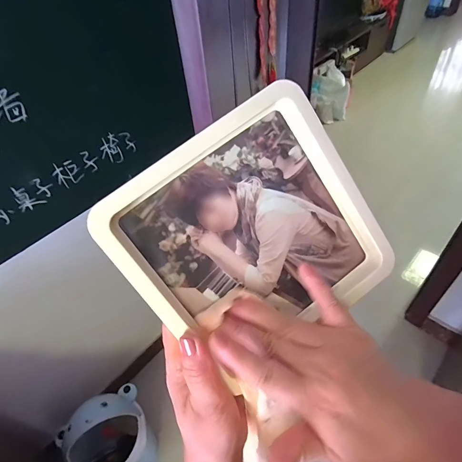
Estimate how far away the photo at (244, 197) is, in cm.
23.8
